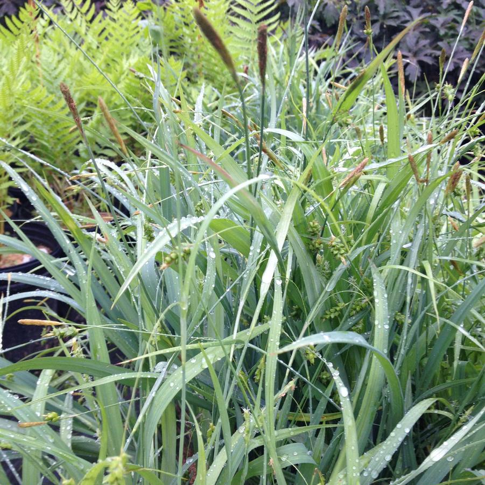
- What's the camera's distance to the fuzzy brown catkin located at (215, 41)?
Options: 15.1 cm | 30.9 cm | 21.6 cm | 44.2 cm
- 30.9 cm
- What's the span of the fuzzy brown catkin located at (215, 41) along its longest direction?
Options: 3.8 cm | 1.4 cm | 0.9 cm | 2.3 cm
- 3.8 cm
